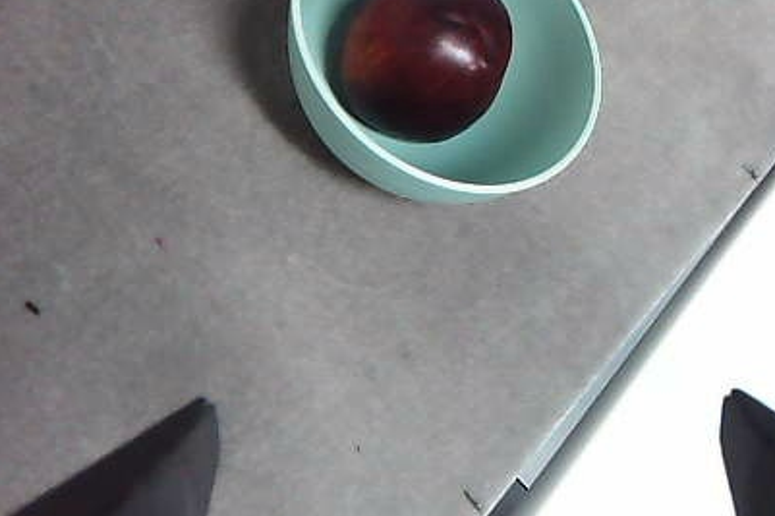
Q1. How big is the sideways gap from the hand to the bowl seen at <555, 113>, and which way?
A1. right 3.1 cm

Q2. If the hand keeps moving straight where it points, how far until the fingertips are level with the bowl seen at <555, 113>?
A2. about 22.5 cm

